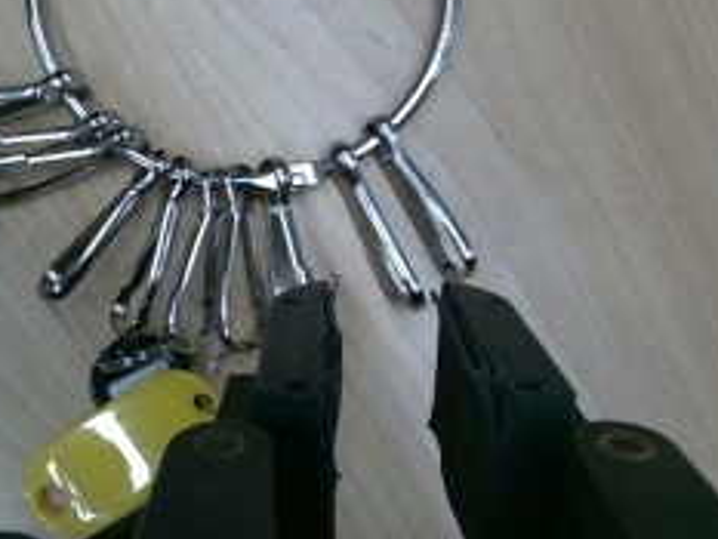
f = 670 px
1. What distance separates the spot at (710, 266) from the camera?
Maybe 15.8 cm.
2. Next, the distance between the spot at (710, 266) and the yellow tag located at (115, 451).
About 13.8 cm apart.
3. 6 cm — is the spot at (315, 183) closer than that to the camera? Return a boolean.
False
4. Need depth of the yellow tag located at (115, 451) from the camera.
Roughly 13.3 cm from the viewpoint.
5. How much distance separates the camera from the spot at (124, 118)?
Estimated at 13.7 cm.
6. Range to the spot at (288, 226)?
14.2 cm.
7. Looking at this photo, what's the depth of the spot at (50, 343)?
13.7 cm or so.
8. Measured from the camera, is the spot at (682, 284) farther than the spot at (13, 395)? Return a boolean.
True
